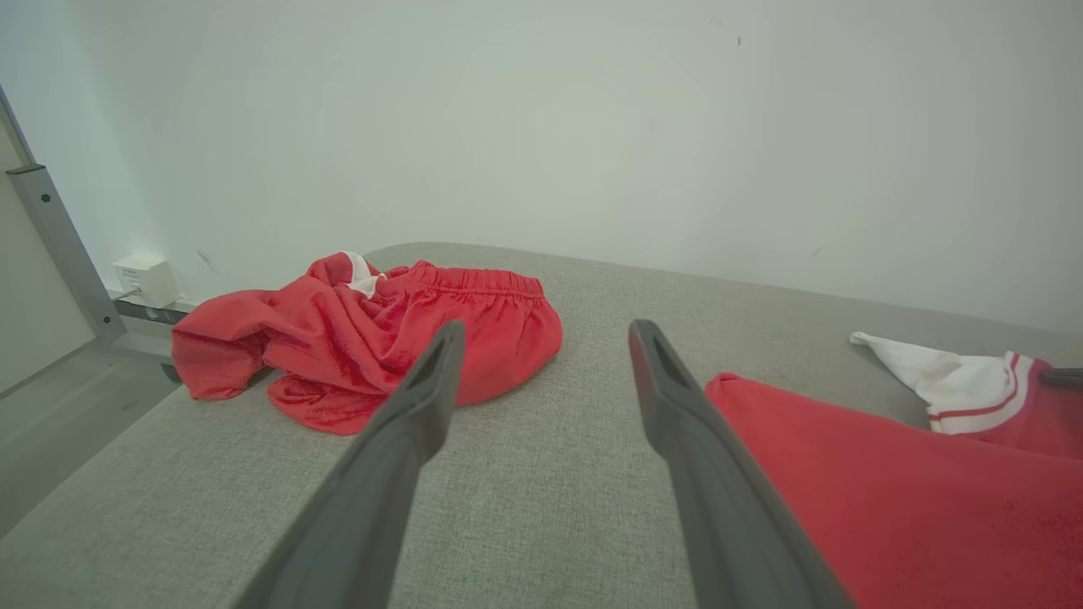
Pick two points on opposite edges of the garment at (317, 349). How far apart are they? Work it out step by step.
Physical size: about 24.8 cm
Opposite edges: (184, 383), (542, 294)
Apparent size = sqrt((542 - 184)^2 + (383 - 294)^2) = 369 px
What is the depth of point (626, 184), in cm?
57.4
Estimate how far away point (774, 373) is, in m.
0.29
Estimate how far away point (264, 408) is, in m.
0.26
